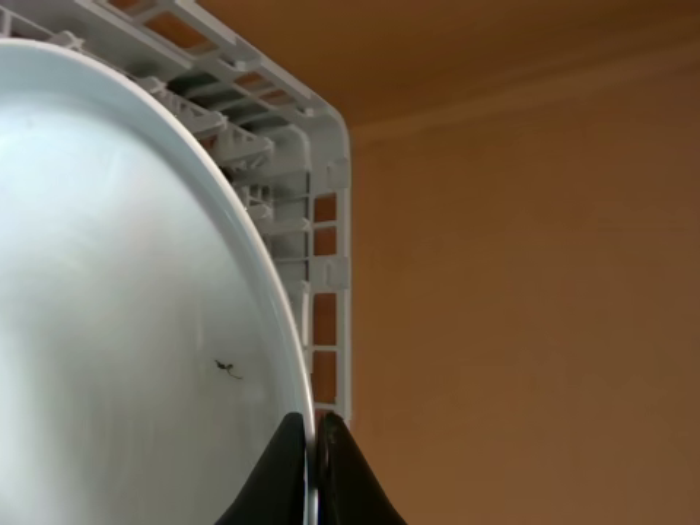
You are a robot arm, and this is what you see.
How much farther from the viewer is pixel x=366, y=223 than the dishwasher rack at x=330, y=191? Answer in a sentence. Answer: The depth gap between the dishwasher rack at x=330, y=191 and the farther pixel x=366, y=223 is 161 mm.
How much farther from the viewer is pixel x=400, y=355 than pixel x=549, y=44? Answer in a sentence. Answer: The depth gap between pixel x=549, y=44 and the farther pixel x=400, y=355 is 83 mm.
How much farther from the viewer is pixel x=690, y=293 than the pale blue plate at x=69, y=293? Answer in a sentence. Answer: The depth gap between the pale blue plate at x=69, y=293 and the farther pixel x=690, y=293 is 327 mm.
